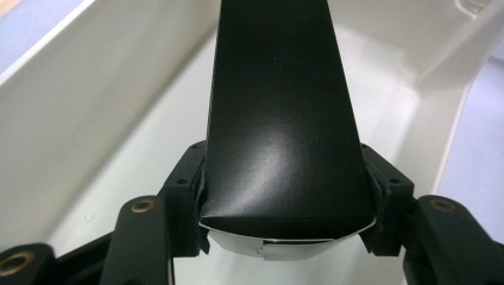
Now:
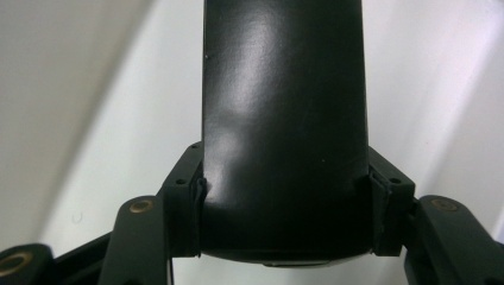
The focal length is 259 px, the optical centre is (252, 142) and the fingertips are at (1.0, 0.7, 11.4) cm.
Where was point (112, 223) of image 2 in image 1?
[114, 223]
